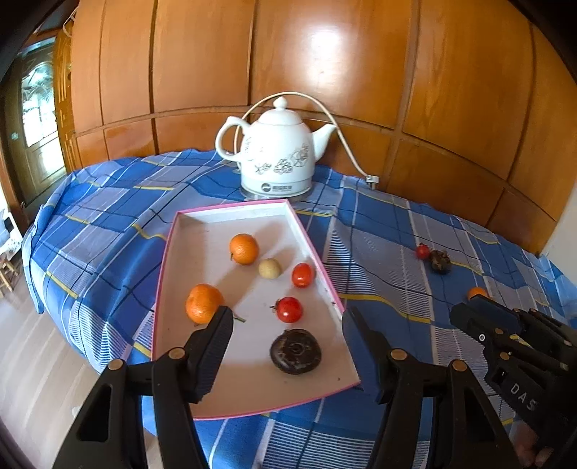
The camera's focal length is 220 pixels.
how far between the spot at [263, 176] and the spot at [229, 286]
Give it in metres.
My estimate is 0.218 m.
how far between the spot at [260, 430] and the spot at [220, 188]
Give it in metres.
My estimate is 0.438 m.
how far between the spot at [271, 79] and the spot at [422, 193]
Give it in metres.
My estimate is 0.498 m.
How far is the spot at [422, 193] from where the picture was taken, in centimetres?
Depth: 50.8 cm.
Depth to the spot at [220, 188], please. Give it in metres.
Estimated at 0.450 m.
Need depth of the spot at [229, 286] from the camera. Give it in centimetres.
That's 26.0 cm.
